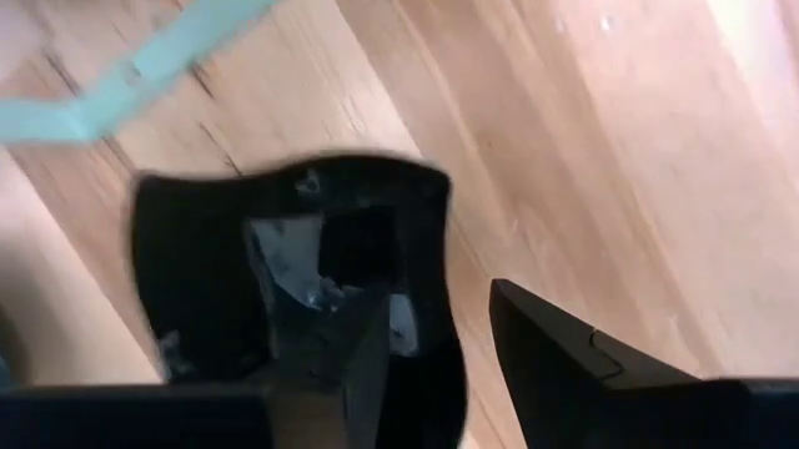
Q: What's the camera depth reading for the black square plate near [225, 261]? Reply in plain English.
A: Approximately 13.5 cm.
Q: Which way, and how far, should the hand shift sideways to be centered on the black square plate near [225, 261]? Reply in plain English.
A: 7.2 cm left to line up with the black square plate near [225, 261].
